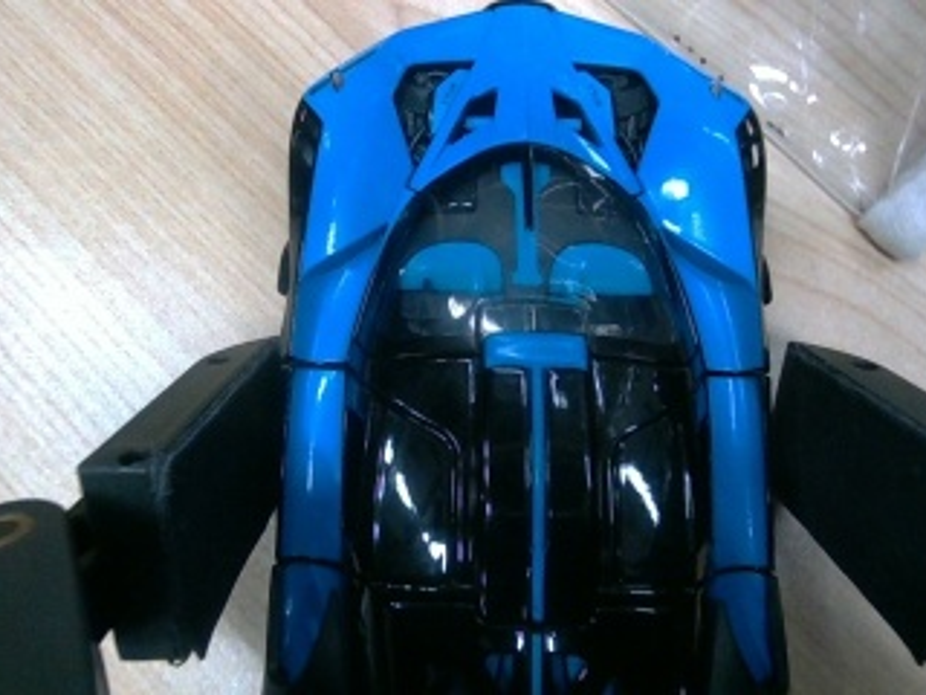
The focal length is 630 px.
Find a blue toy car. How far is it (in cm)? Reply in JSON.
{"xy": [522, 502], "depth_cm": 6.5}
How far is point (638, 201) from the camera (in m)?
0.09
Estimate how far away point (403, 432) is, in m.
0.07
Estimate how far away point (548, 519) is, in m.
0.07
